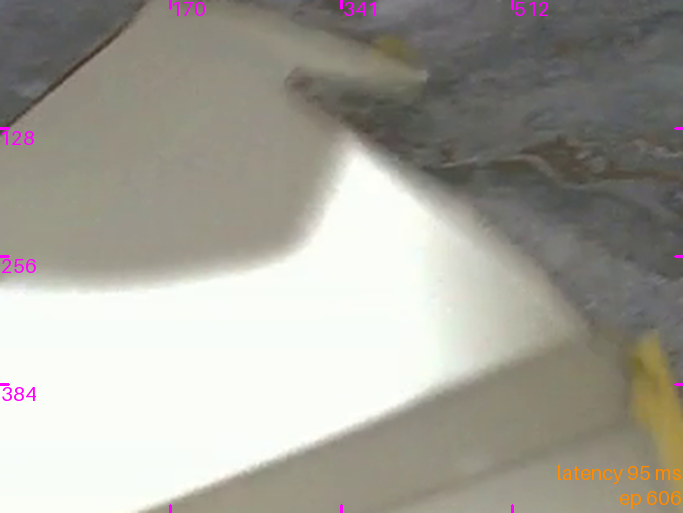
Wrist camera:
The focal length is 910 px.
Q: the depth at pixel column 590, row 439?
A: 25.4 cm
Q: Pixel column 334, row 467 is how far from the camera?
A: 27.3 cm
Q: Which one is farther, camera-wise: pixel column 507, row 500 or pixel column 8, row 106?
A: Pixel column 8, row 106
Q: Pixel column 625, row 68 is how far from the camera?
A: 30.0 cm
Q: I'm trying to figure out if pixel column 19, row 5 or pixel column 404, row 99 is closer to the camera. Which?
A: Pixel column 404, row 99
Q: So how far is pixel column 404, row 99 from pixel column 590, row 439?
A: 15.1 cm
